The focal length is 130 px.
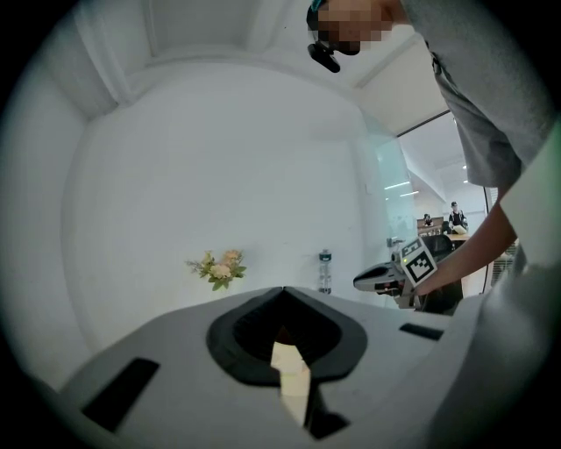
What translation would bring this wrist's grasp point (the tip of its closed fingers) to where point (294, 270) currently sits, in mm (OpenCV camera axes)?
(65, 202, 577)

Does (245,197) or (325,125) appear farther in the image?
(325,125)

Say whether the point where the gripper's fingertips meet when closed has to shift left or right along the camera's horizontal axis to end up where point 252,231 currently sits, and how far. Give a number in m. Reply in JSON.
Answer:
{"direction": "left", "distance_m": 0.147}

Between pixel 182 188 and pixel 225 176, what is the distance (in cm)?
21.8

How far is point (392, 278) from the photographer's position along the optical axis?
0.745 feet

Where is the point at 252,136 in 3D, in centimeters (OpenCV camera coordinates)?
(-16.2, -49.6, 66.5)

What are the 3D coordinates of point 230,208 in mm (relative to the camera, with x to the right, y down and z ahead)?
(-242, -72, 608)

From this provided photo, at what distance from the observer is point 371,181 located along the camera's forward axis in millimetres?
962

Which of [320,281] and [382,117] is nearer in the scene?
[320,281]

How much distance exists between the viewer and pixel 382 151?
40.89 inches

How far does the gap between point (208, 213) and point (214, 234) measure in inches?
4.07

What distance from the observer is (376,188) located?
977 mm

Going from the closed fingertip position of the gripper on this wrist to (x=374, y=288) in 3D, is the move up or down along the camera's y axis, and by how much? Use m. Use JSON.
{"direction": "down", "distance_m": 0.095}

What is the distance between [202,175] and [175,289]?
56.9 centimetres

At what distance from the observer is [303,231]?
28.42 inches

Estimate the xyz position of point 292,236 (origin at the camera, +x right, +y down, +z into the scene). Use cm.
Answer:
(6.3, 7.0, 69.9)

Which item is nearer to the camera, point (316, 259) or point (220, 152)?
point (220, 152)

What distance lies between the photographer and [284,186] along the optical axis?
2.313 ft

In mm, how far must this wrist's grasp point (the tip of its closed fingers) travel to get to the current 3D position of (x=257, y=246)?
545

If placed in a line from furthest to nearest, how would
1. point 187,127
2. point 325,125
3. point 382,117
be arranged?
point 382,117, point 325,125, point 187,127

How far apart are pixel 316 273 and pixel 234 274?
18.73 inches

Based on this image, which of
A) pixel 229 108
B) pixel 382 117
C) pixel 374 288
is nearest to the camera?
pixel 374 288

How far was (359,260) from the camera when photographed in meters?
0.85

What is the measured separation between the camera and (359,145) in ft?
3.17

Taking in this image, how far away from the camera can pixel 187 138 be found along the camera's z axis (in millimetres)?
549

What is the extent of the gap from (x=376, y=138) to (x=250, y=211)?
1420mm

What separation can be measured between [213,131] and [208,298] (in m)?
0.87
